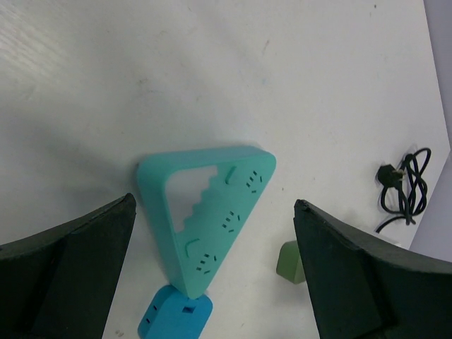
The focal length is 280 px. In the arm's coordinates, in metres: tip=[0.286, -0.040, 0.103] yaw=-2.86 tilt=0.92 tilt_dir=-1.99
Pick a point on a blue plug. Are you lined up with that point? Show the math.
Blue plug: pixel (174, 316)
Spot straight below the gripper: (172, 185)
Offset right in the image: about 0.019 m
Offset up in the image: about -0.137 m
Image right, in the arm's axes = (cos(yaw), sin(yaw)) = (cos(-2.86), sin(-2.86)) = (-0.961, -0.278)
Image up, in the arm's axes = (-sin(yaw), cos(yaw)) = (0.278, -0.961)
Move = offset right * image right + offset up * image up = 0.019 * (-0.961, -0.278) + (-0.137) * (0.278, -0.961) = (-0.056, 0.126) m
Target = tip + move = (0.286, -0.040) + (-0.056, 0.126) = (0.230, 0.086) m
Distance to move = sqrt((-0.056)^2 + 0.126^2) = 0.138 m
Lined up (within 0.02 m)? 0.138 >= 0.02, so no
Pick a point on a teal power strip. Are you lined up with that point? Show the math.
Teal power strip: pixel (193, 248)
Spot straight below the gripper: (172, 185)
Offset right in the image: about 0.025 m
Offset up in the image: about -0.059 m
Image right, in the arm's axes = (cos(yaw), sin(yaw)) = (cos(-2.86), sin(-2.86)) = (-0.961, -0.278)
Image up, in the arm's axes = (-sin(yaw), cos(yaw)) = (0.278, -0.961)
Move = offset right * image right + offset up * image up = 0.025 * (-0.961, -0.278) + (-0.059) * (0.278, -0.961) = (-0.040, 0.050) m
Target = tip + move = (0.286, -0.040) + (-0.040, 0.050) = (0.246, 0.010) m
Distance to move = sqrt((-0.040)^2 + 0.050^2) = 0.064 m
Lined up (within 0.02 m)? 0.064 >= 0.02, so no
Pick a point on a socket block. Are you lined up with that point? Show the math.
Socket block: pixel (289, 268)
Spot straight below the gripper: (172, 185)
Offset right in the image: about 0.179 m
Offset up in the image: about -0.147 m
Image right, in the arm's axes = (cos(yaw), sin(yaw)) = (cos(-2.86), sin(-2.86)) = (-0.961, -0.278)
Image up, in the arm's axes = (-sin(yaw), cos(yaw)) = (0.278, -0.961)
Move = offset right * image right + offset up * image up = 0.179 * (-0.961, -0.278) + (-0.147) * (0.278, -0.961) = (-0.213, 0.092) m
Target = tip + move = (0.286, -0.040) + (-0.213, 0.092) = (0.073, 0.052) m
Distance to move = sqrt((-0.213)^2 + 0.092^2) = 0.232 m
Lined up (within 0.02 m)? 0.232 >= 0.02, so no
